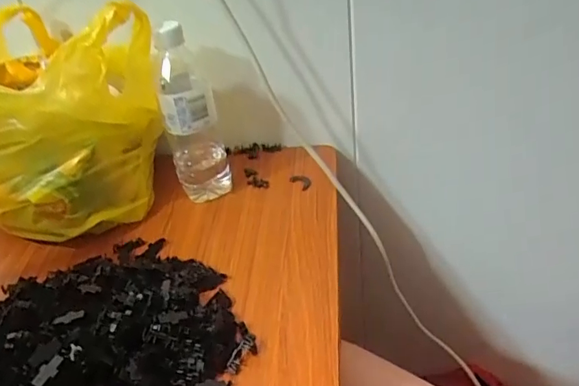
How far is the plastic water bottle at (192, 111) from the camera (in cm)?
58.7
